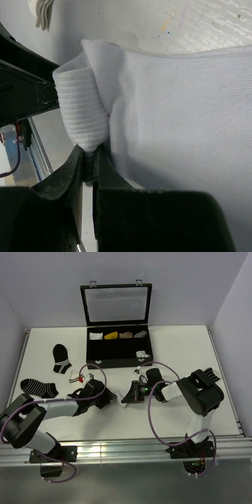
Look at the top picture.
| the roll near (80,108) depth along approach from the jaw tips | 8 millimetres |
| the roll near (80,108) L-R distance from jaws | left: 6 millimetres |
